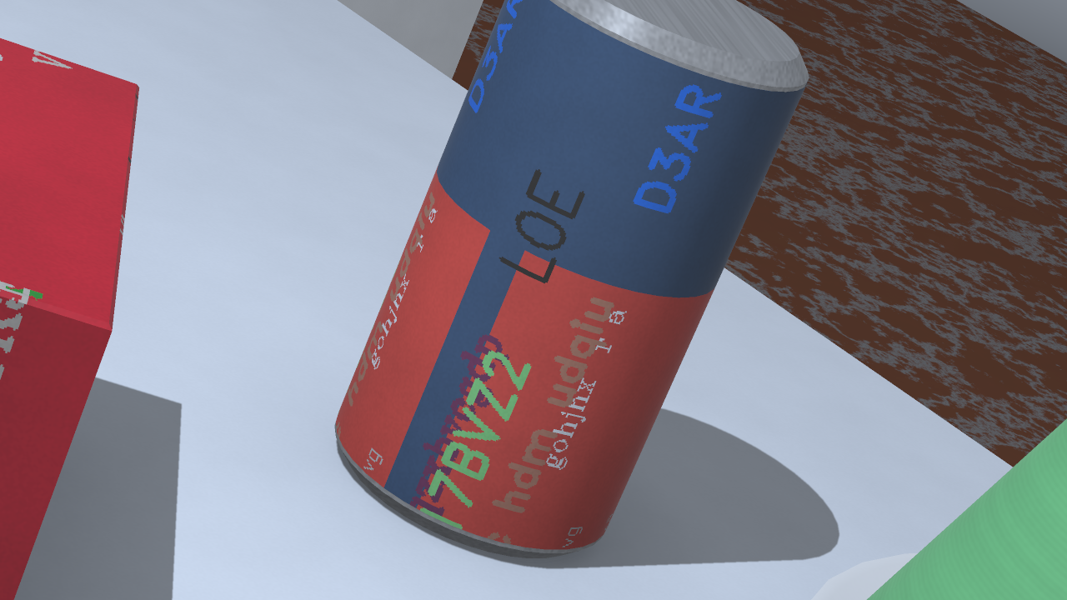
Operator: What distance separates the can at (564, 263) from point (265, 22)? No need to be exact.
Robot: 14in
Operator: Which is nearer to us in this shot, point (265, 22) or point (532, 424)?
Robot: Point (532, 424)
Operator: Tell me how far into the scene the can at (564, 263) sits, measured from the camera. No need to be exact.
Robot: 21in
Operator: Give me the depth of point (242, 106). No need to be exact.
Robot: 31in
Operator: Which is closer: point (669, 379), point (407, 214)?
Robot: Point (669, 379)
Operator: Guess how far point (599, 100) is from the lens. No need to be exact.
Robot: 21in
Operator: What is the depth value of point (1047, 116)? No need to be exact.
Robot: 191in
